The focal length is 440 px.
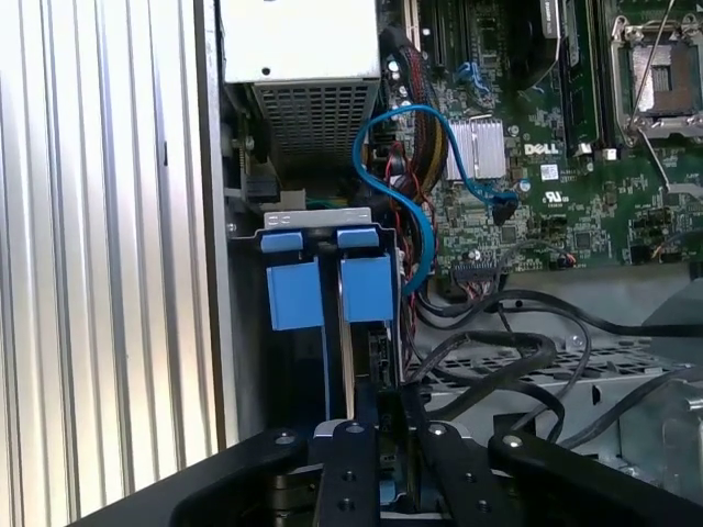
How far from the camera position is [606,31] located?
333 mm

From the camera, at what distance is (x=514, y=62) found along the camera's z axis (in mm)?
302

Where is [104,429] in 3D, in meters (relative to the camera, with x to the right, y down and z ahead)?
(-0.180, 0.117, 0.315)

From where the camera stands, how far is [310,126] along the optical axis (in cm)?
22.1

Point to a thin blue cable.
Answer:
(410, 109)

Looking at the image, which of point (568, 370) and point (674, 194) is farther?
point (674, 194)

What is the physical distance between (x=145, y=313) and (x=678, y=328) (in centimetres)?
35.6

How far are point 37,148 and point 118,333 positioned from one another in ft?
0.491

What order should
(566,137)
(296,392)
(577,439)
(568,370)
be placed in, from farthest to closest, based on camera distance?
(566,137) > (296,392) > (568,370) > (577,439)

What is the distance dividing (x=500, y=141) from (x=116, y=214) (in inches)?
11.41

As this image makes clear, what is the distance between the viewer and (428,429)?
11.1cm

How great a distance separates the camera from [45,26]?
0.324 m

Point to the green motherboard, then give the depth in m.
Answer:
(549,165), 0.326 m

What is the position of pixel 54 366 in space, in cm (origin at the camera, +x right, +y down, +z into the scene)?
(-21.6, 7.1, 31.4)

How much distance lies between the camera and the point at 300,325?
0.176 metres

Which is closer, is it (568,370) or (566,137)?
(568,370)

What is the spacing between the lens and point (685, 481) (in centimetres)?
19.2

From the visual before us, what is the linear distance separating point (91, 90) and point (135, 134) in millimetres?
46

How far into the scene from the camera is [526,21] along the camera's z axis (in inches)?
10.94
